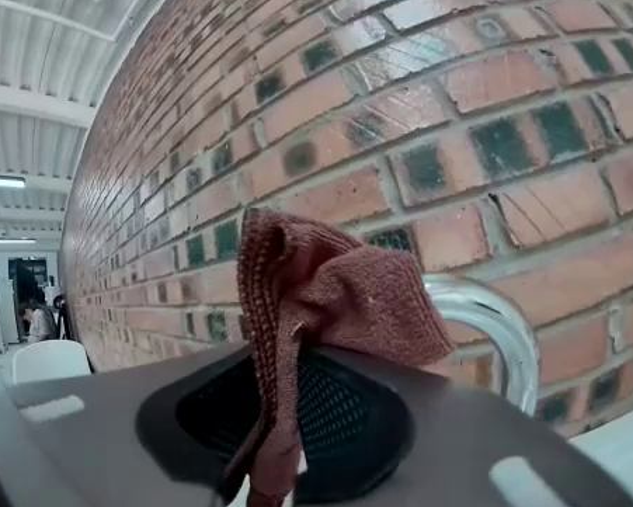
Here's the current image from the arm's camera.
**Question:** What's the z-distance of the cloth near (322,304) from the camera? Round it.
**Answer:** About 9 centimetres.

**Question:** Depth estimate for point (282,103), please. Round it.
**Answer:** About 22 centimetres.

**Question:** Who's closer to the camera, point (117,341) or point (284,225)?
**Answer:** Point (284,225).

**Question:** Which has the larger depth value, point (469,134) or point (287,82)?
**Answer:** Point (287,82).

**Question:** If you measured straight from point (287,82) to the cloth near (322,304) with a ruler, what would you get? Round it.
**Answer:** About 27 centimetres.

**Question:** What's the length of the vector from point (469,134) to point (432,259)? Round it.
**Answer:** About 11 centimetres.

**Question:** Check if point (432,259) is closer to camera than point (211,379).
**Answer:** Nope.

